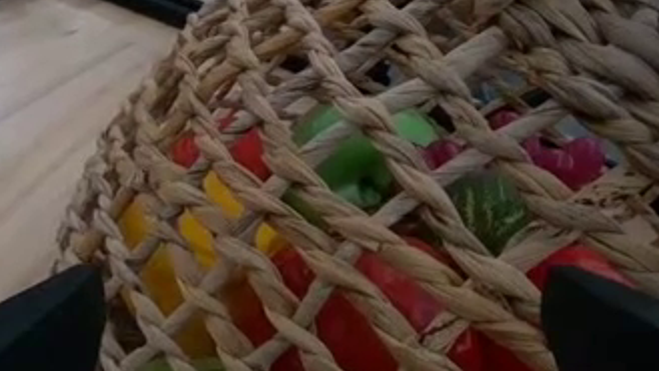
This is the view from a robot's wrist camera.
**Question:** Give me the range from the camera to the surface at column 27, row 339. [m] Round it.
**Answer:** Maybe 0.08 m.

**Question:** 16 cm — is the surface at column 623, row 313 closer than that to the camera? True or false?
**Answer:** true

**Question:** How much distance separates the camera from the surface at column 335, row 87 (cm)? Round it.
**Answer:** Its depth is about 15 cm.

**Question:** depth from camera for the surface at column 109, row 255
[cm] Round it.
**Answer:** Roughly 19 cm.

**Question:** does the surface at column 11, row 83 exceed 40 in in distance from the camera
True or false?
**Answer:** false

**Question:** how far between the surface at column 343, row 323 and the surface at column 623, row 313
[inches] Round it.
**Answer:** Approximately 3 in.

